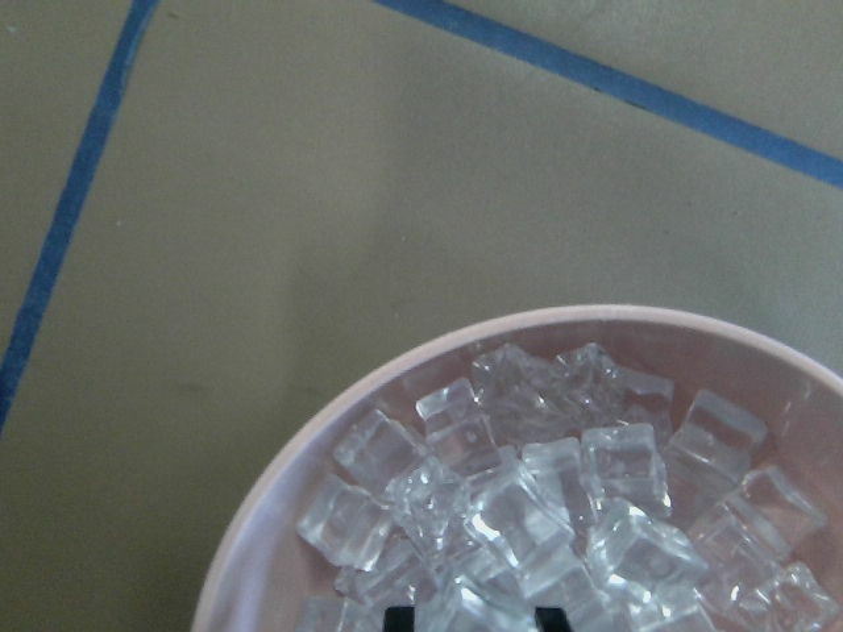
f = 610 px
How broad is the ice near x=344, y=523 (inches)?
Best guess: 1.0in.

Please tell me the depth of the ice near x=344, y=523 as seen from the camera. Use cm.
Around 19.8cm.

